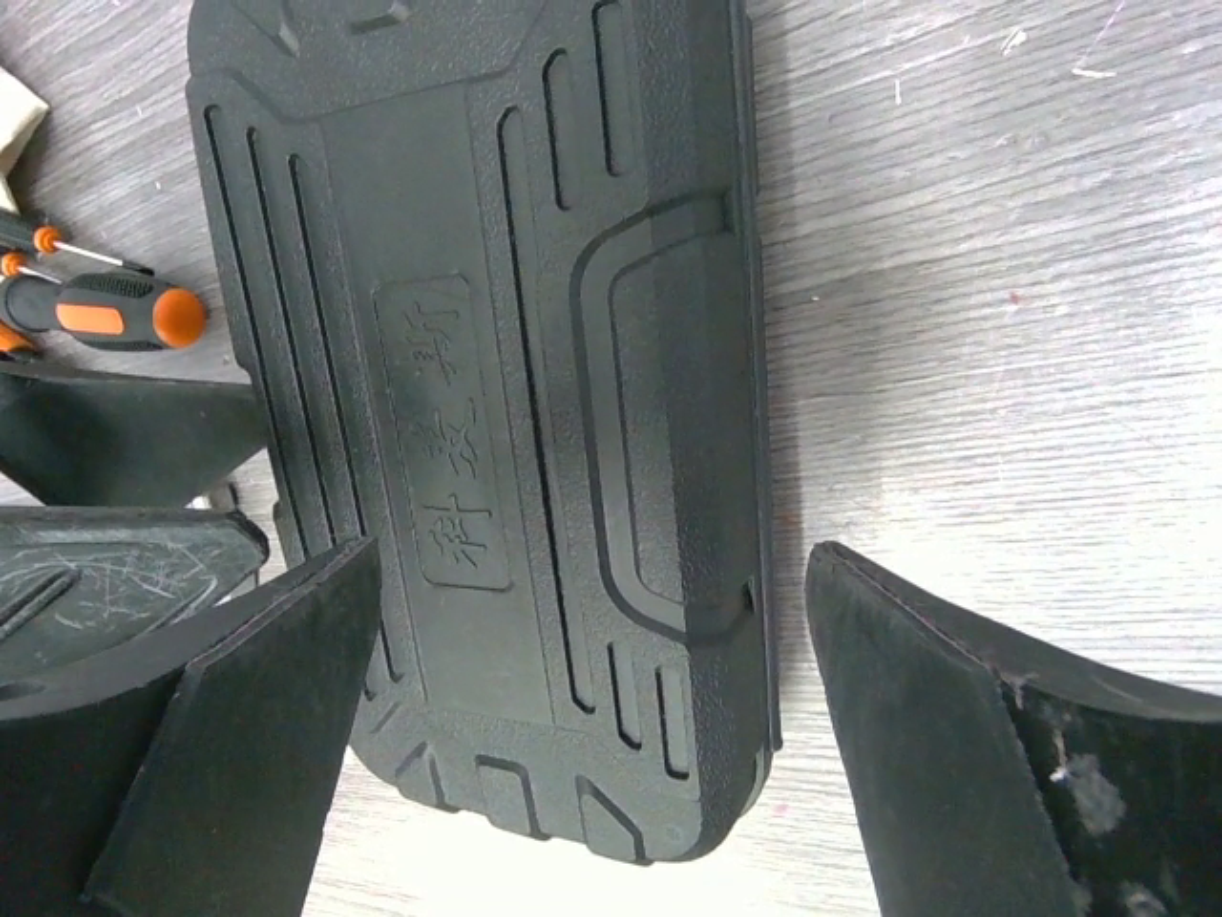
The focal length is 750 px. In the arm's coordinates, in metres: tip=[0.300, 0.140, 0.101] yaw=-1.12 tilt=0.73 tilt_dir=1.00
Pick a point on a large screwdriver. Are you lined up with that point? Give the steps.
Large screwdriver: at (121, 310)
Spot straight below the gripper: (633, 522)
Offset right in the picture ≈ -0.226 m
Offset up in the picture ≈ 0.038 m
Picture right, in the arm's axes = (cos(yaw), sin(yaw)) = (cos(-1.12), sin(-1.12)) = (0.436, -0.900)
Picture up, in the arm's axes = (-sin(yaw), cos(yaw)) = (0.900, 0.436)
Move = offset right × picture right + offset up × picture up = -0.226 × (0.436, -0.900) + 0.038 × (0.900, 0.436) = (-0.064, 0.220) m
Goal = tip + move = (0.300, 0.140) + (-0.064, 0.220) = (0.236, 0.360) m
Length of the move = √((-0.064)² + 0.220²) = 0.229 m
Lined up (within 0.02 m)? 0.229 ≥ 0.02, so no
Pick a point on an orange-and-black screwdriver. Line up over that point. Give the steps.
Orange-and-black screwdriver: at (27, 237)
Spot straight below the gripper: (633, 522)
Offset right in the picture ≈ -0.297 m
Offset up in the picture ≈ 0.066 m
Picture right, in the arm's axes = (cos(yaw), sin(yaw)) = (cos(-1.12), sin(-1.12)) = (0.436, -0.900)
Picture up, in the arm's axes = (-sin(yaw), cos(yaw)) = (0.900, 0.436)
Move = offset right × picture right + offset up × picture up = -0.297 × (0.436, -0.900) + 0.066 × (0.900, 0.436) = (-0.070, 0.296) m
Goal = tip + move = (0.300, 0.140) + (-0.070, 0.296) = (0.230, 0.436) m
Length of the move = √((-0.070)² + 0.296²) = 0.304 m
Lined up before moving (within 0.02 m)? 0.304 ≥ 0.02, so no
